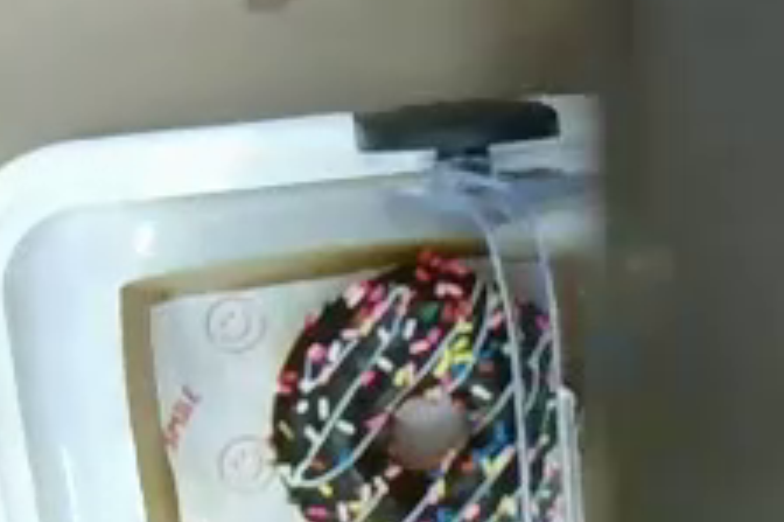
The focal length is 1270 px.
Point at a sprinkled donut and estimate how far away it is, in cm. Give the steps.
Pixel: (407, 338)
Edge pixels: (274, 413), (554, 413)
Apparent size = 554 - 274 = 280 px
Real size: about 8.2 cm
Depth = focal length * real size / apparent size = 1270 * 8.2 / 280 = 37.2 cm
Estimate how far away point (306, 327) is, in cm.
36.3
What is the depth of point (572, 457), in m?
0.383
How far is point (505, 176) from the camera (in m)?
0.358
